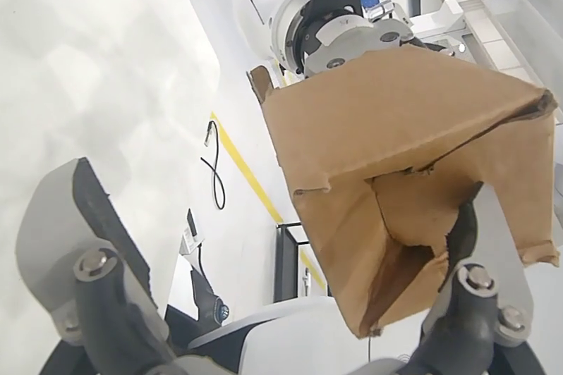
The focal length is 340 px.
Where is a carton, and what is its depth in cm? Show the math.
Pixel: (410, 126)
Edge pixels: (295, 209), (555, 120)
Size in the image = √((555 − 295)² + (209 − 120)²) = 275 px
Real size ≈ 8.0 cm
Distance from the camera = focal length × real size / size in the image = 340 × 8.0 / 275 = 9.9 cm
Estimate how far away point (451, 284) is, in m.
0.081
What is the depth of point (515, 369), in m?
0.071
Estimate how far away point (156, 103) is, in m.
0.397
